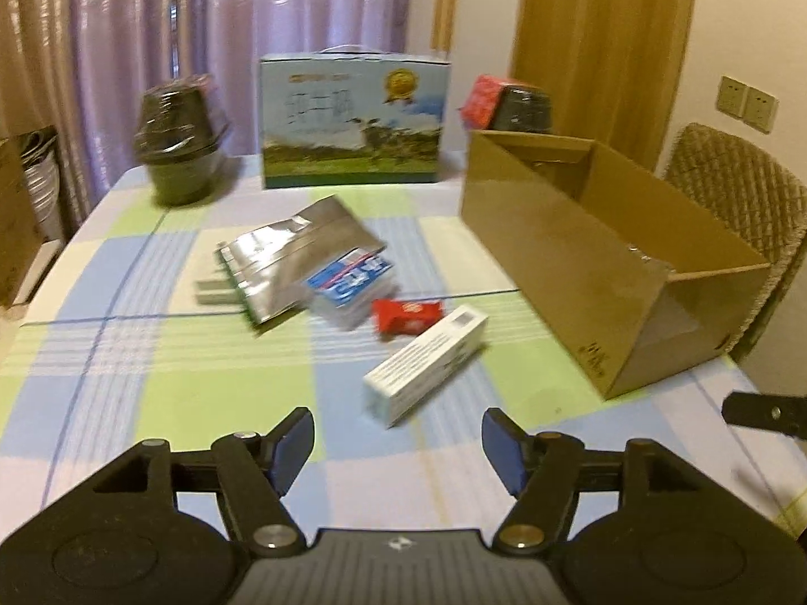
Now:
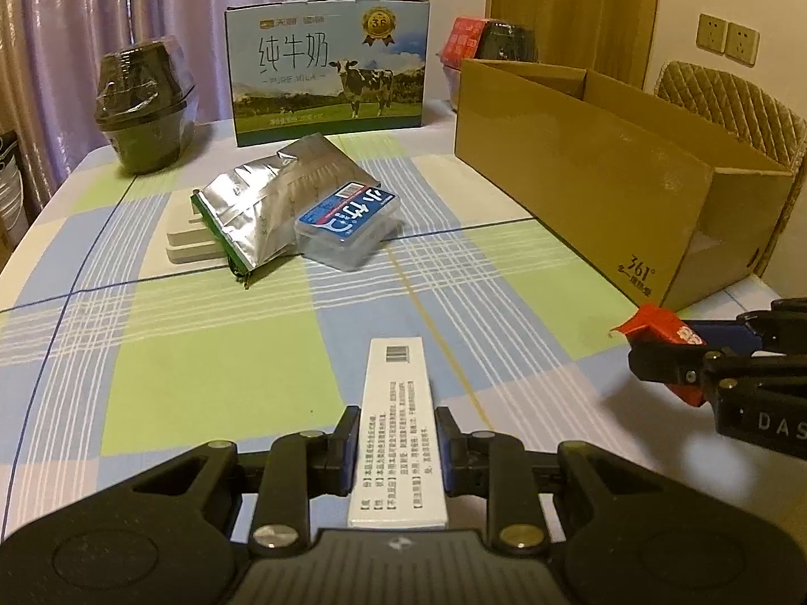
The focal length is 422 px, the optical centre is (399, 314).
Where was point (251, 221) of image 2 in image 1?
[266, 279]
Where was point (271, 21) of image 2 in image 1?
[302, 75]
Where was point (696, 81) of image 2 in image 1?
[711, 146]
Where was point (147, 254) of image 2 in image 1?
[176, 292]
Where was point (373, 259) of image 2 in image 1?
[367, 321]
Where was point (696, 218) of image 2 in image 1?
[646, 317]
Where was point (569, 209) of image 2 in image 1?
[546, 289]
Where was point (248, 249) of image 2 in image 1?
[262, 303]
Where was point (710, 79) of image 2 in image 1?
[725, 145]
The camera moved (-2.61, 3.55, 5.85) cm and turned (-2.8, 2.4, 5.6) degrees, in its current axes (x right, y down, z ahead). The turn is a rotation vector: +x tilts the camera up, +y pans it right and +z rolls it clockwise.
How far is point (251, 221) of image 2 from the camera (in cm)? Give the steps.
In image 1: (266, 279)
Lens distortion: too large to triangulate
Estimated depth ≈ 31.1 cm
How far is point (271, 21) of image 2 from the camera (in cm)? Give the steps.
In image 1: (302, 75)
Lens distortion: too large to triangulate
Estimated depth ≈ 42.0 cm
